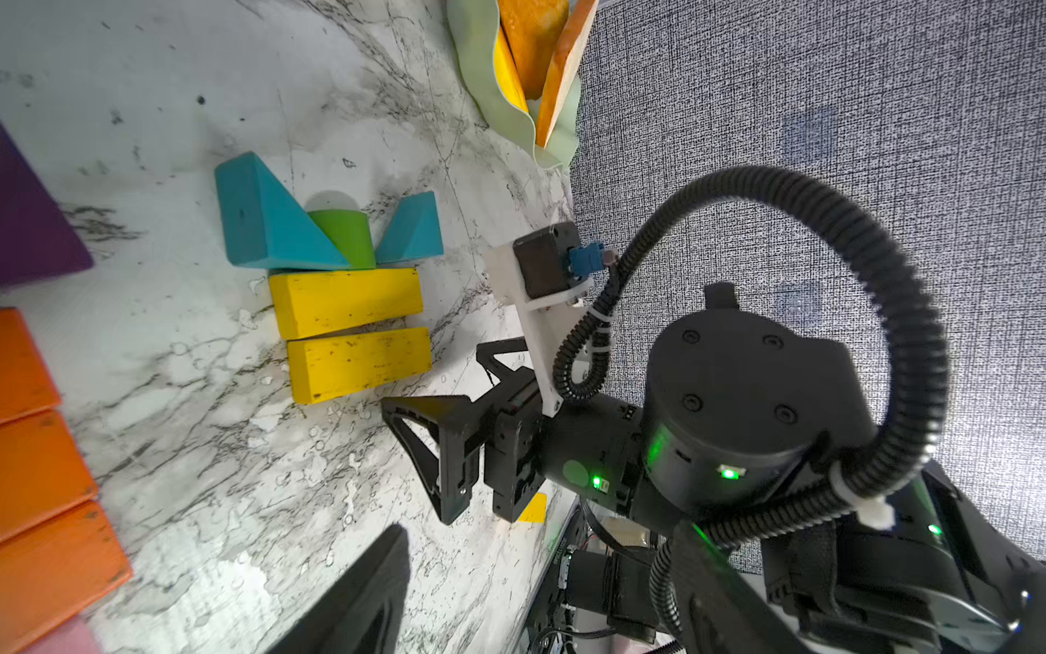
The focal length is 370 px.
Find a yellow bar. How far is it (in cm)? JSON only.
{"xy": [321, 303], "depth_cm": 18.2}
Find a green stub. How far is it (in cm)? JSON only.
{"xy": [346, 228], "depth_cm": 19.4}
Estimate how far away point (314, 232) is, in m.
0.165
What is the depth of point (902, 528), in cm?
13.2
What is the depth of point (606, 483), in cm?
17.5
